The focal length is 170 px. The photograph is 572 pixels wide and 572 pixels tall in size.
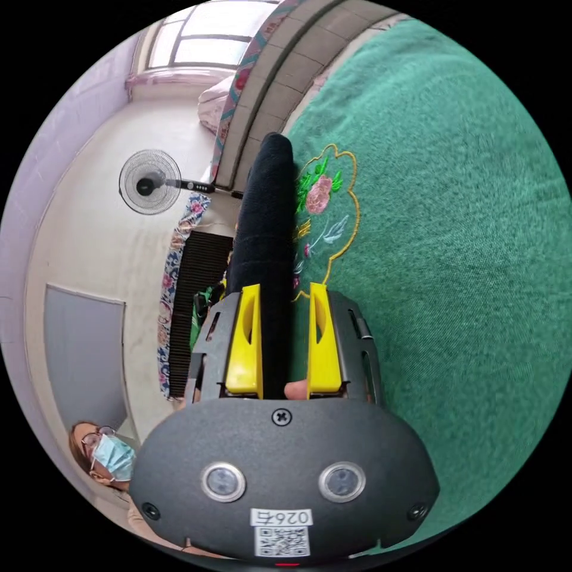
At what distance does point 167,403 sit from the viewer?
1.090 meters

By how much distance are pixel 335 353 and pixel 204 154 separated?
8.049 ft

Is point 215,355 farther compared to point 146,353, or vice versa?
point 146,353

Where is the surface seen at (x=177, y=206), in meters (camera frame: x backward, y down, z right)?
(-1.377, -0.852, -1.125)

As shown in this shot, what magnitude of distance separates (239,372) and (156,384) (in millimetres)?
1752

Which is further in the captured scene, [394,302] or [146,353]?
[146,353]

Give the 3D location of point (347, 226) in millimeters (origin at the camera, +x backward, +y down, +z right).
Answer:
(-165, -68, 64)

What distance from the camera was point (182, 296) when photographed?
1.286 m

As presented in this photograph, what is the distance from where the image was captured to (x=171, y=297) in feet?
4.105

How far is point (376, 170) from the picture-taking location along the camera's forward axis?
0.408 feet

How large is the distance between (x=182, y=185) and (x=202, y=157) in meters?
0.919

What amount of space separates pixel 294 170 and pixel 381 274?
1.087 feet

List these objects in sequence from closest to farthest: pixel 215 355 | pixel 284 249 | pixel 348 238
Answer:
pixel 215 355
pixel 348 238
pixel 284 249

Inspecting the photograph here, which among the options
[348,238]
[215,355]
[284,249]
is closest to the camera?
[215,355]

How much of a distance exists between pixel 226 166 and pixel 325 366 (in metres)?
1.772

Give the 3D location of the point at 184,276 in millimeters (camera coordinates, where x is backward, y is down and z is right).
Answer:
(-1307, -120, -907)

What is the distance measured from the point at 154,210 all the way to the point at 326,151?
57.61 inches

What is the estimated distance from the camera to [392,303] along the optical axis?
0.111m

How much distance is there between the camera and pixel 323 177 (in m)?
0.217

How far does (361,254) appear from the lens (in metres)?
0.145

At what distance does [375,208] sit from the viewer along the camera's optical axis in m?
0.130

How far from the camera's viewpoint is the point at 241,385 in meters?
0.061
